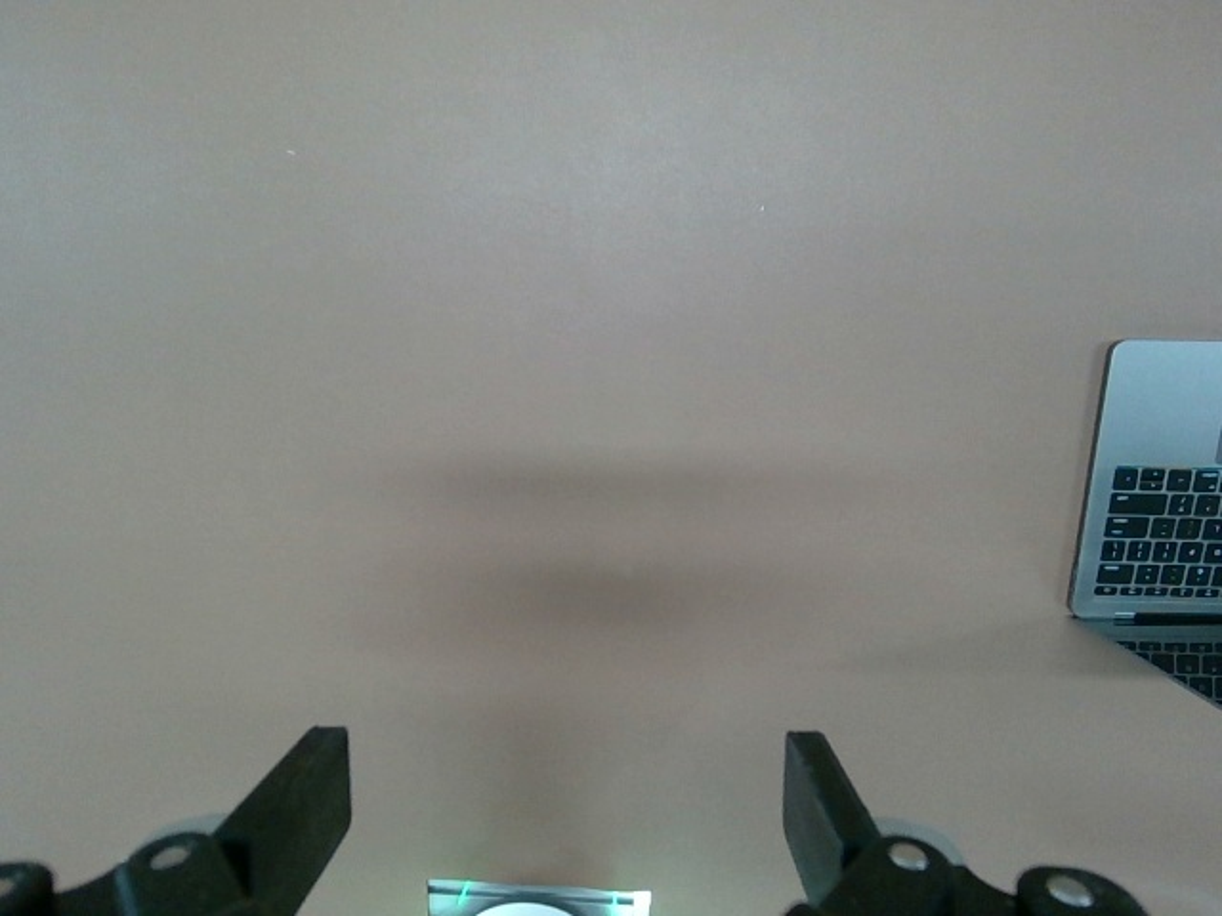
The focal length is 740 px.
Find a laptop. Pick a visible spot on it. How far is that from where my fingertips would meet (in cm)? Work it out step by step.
Where the fingertips would meet: at (570, 745), depth ≈ 16.4 cm
Laptop: at (1148, 563), depth ≈ 55.3 cm
Ahead = object depth - fingertip depth = 55.3 - 16.4 = 38.9 cm
Right of the fingertips ≈ 41.2 cm
Down from the fingertips ≈ 1.1 cm
Distance = √(ahead² + right² + down²) = √(38.9² + 41.2² + 1.1²) = 56.7 cm
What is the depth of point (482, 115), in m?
0.50
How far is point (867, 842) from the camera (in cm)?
11.3
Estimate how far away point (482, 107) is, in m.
0.50
